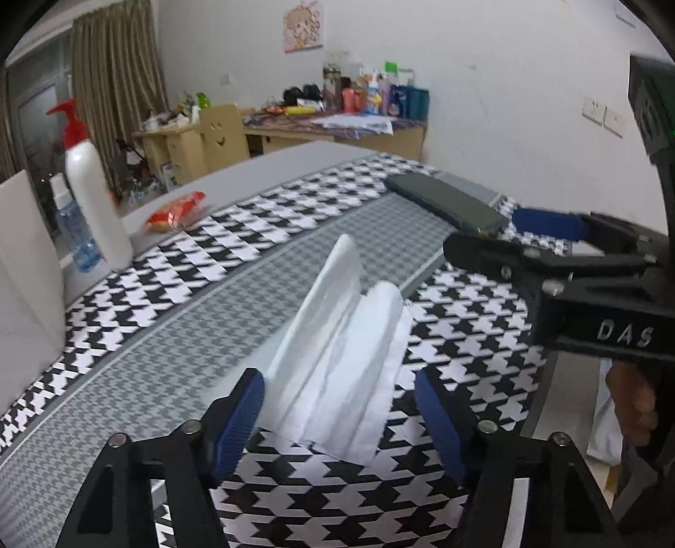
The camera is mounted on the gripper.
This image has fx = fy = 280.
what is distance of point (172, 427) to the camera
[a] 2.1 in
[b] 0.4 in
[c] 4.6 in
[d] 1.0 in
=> [c]
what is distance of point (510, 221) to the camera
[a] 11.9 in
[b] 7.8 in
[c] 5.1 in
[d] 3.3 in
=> [a]
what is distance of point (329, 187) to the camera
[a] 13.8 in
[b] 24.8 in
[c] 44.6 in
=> [a]
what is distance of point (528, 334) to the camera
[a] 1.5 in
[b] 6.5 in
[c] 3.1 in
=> [b]
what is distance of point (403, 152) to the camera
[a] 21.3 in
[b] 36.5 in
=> [b]
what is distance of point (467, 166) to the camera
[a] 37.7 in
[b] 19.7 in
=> [a]
